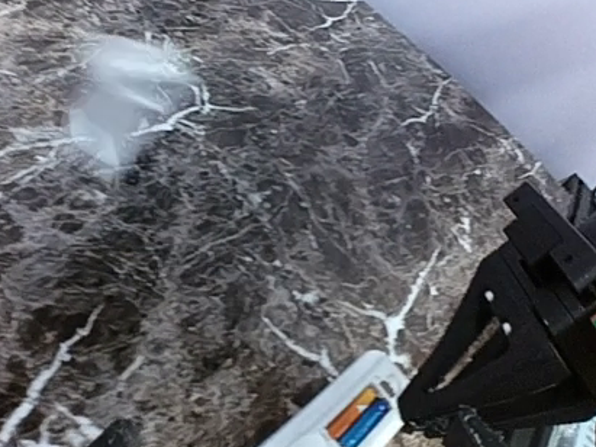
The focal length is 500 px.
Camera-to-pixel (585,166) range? around 0.655 m
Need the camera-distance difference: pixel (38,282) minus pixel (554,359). around 0.087 m
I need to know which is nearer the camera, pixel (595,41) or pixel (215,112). pixel (215,112)
